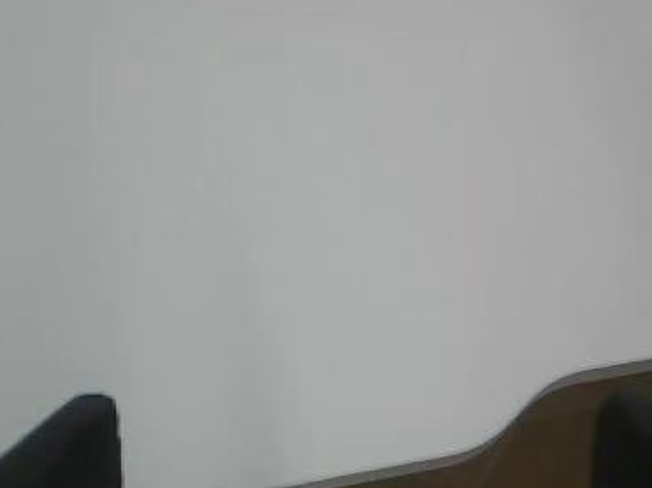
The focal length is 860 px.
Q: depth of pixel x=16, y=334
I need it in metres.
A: 0.361
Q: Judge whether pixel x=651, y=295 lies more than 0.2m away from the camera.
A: yep
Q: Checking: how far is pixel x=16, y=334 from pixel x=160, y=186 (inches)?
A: 3.6
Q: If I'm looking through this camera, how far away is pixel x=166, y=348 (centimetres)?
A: 36.0
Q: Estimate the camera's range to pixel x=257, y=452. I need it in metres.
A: 0.340
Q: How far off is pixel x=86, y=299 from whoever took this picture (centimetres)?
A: 37.0
